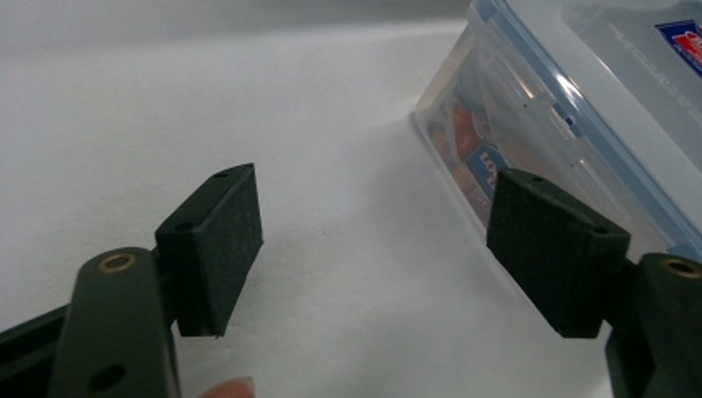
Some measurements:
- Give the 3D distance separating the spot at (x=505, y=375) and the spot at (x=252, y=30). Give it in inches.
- approximately 7.2 in
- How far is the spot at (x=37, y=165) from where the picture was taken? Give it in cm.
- approximately 11.2 cm
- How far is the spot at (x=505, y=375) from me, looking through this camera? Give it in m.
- approximately 0.130 m
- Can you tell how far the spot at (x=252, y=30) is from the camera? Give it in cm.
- approximately 17.1 cm
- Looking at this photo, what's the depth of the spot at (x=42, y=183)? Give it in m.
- approximately 0.110 m
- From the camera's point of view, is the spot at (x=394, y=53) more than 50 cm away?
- no
